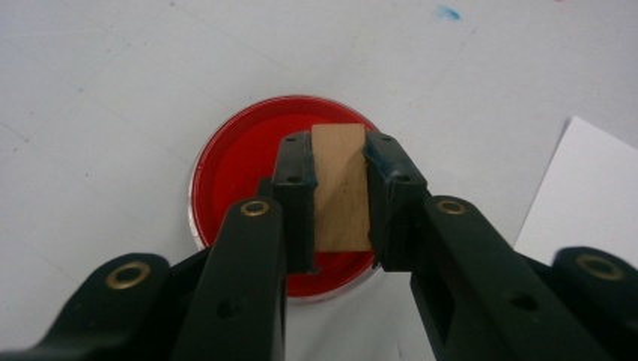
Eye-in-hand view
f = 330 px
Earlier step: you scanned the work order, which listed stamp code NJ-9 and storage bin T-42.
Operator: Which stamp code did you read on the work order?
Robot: NJ-9
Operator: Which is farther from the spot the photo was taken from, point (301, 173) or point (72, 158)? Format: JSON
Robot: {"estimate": "point (72, 158)"}
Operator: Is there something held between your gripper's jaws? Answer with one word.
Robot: Yes
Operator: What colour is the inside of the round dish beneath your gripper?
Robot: Red
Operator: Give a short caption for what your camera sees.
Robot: Gripper holding a block over a round dish
